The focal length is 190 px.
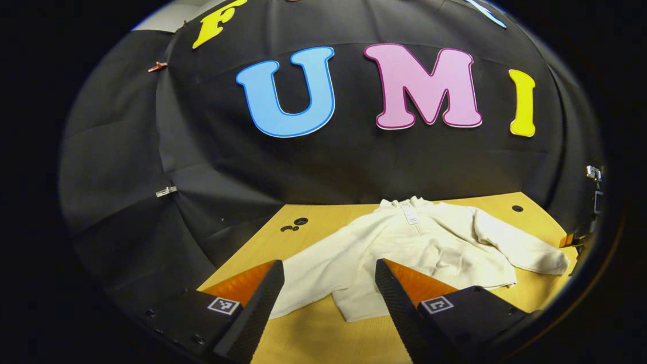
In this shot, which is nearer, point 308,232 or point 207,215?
point 308,232

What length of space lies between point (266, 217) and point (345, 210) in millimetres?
376

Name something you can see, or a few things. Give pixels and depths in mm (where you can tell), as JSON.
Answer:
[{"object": "cream sweatshirt", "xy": [416, 252], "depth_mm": 394}, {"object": "wooden table", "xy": [318, 344]}, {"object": "black cloth wall", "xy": [330, 166], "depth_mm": 622}]

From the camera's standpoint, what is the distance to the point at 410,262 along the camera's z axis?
364 millimetres

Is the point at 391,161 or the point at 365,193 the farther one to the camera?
the point at 365,193

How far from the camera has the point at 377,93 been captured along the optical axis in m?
0.455

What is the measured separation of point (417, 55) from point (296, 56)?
37.0 cm

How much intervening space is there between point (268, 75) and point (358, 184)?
0.538 meters

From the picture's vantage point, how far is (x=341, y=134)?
1.785 ft

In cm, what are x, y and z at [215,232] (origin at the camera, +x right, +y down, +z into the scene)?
(-49.9, 26.1, 71.4)

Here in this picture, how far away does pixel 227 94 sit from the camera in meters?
0.546

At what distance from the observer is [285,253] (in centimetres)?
50.3

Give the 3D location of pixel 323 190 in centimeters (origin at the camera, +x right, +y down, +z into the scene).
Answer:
(0.0, 3.6, 70.3)

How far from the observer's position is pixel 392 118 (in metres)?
0.470

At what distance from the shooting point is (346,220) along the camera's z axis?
62.1 centimetres

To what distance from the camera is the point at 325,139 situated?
1.858 ft

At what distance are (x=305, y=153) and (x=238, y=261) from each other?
46.6cm
